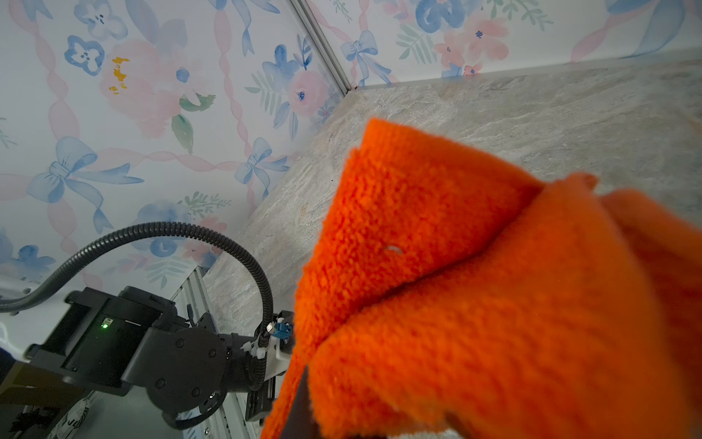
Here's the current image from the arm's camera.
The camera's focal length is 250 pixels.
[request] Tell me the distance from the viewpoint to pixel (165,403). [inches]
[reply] 7.6
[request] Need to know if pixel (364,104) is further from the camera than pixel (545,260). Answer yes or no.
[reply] yes
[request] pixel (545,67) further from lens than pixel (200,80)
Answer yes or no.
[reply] no
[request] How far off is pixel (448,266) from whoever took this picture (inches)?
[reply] 2.6
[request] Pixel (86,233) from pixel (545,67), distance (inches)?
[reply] 39.2
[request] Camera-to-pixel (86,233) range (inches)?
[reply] 22.6
